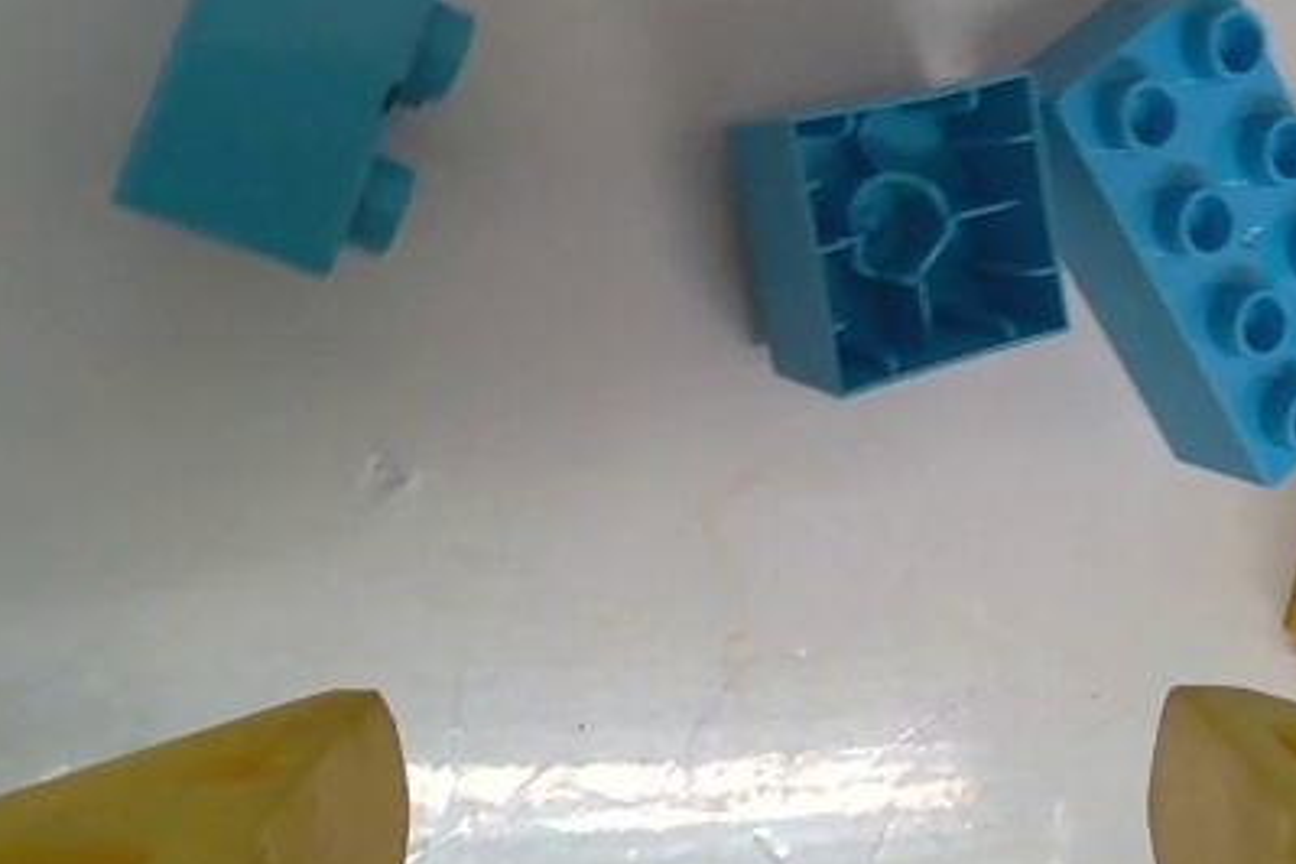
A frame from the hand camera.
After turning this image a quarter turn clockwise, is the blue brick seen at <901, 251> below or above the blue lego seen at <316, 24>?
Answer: Below.
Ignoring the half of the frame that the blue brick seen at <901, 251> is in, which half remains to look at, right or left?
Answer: Left.
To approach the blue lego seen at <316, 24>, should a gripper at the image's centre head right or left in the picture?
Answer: Left.
